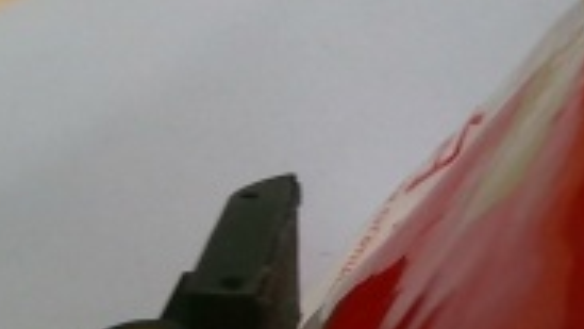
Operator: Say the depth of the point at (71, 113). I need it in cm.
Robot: 26.5 cm
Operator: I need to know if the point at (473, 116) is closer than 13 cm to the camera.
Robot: No
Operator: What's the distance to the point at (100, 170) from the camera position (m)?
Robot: 0.252 m
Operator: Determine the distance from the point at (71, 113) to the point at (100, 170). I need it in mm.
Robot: 28 mm
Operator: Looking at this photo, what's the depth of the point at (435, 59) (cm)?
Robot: 30.7 cm
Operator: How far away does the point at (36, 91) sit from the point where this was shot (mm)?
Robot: 269 mm
